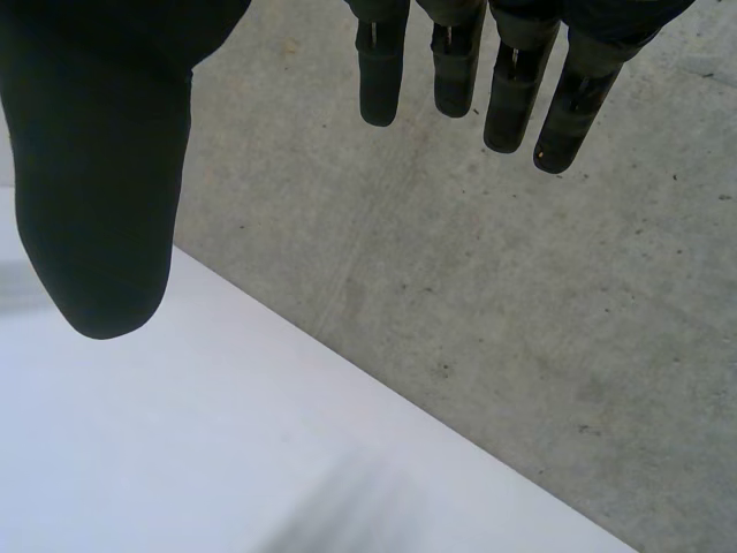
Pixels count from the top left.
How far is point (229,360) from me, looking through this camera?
59.3 centimeters
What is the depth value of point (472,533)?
51.9 centimeters
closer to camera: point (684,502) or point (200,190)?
point (684,502)
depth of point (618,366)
59.3 centimeters
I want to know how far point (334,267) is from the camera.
73.8 centimeters
